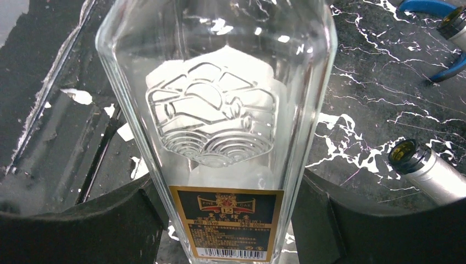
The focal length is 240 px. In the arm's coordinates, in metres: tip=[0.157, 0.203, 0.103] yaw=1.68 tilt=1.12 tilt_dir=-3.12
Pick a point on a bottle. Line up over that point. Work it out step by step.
Bottle: at (416, 163)
Where the gripper would land: (230, 164)
Error right in the image ≈ 0.136 m
Error up in the image ≈ 0.002 m
Image right, in the arm's axes = (cos(yaw), sin(yaw)) = (cos(1.68), sin(1.68)) = (-0.109, 0.994)
Image up, in the arm's axes = (-sin(yaw), cos(yaw)) = (-0.994, -0.109)
Move = error right × image right + error up × image up = 0.136 × (-0.109, 0.994) + 0.002 × (-0.994, -0.109) = (-0.017, 0.135) m
Target = tip + move = (0.157, 0.203) + (-0.017, 0.135) = (0.140, 0.338) m
Distance to move = √((-0.017)² + 0.135²) = 0.136 m
Lined up already (within 0.02 m)? 0.136 ≥ 0.02, so no
